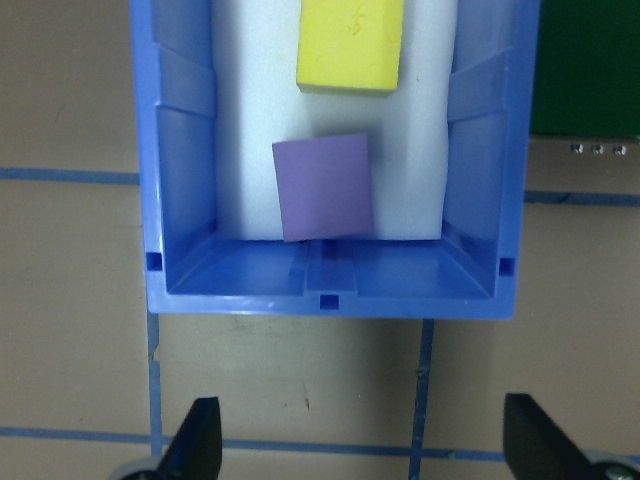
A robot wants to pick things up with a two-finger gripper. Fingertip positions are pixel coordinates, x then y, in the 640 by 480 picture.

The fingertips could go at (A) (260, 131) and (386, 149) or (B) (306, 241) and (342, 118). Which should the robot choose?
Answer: A

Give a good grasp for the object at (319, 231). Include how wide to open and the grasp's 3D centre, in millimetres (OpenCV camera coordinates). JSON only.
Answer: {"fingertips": [[266, 191], [383, 180]], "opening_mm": 81, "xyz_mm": [1, -38, 318]}

